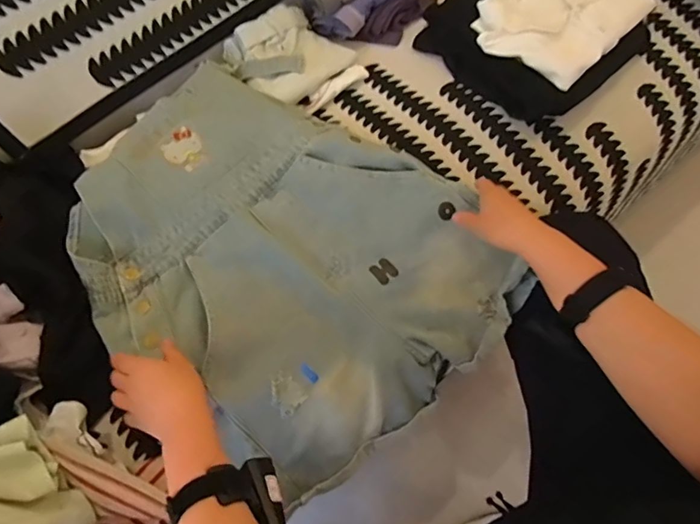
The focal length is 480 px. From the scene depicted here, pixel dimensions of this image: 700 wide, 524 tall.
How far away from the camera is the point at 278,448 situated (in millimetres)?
567

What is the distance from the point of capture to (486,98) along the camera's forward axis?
2.367 feet

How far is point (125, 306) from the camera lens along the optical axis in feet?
1.927

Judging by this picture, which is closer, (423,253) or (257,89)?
(423,253)

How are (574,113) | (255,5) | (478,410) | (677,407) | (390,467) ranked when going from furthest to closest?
(390,467)
(478,410)
(255,5)
(574,113)
(677,407)

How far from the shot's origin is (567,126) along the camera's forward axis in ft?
2.299

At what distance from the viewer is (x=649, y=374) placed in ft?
1.308

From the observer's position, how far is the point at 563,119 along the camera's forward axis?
0.697m

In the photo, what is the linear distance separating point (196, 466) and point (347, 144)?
1.421ft

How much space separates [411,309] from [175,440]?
0.301 m

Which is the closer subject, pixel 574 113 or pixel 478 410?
pixel 574 113

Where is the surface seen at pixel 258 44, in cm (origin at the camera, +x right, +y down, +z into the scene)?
(-14.2, -33.9, 75.4)

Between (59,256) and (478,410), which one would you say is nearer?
(59,256)

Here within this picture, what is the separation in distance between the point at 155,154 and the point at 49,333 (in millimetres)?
254

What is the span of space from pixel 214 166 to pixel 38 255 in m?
0.229

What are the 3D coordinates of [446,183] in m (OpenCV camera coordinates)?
(0.126, -0.102, 0.626)

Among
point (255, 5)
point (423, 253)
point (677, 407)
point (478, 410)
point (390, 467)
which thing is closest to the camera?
point (677, 407)

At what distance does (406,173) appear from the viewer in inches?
24.35

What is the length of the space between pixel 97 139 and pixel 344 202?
40.4cm

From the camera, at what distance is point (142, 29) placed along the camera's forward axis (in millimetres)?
713

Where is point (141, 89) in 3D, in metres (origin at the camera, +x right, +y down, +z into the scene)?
(-0.320, -0.265, 0.742)

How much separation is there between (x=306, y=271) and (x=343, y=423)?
192 mm

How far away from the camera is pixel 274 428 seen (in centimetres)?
56.3
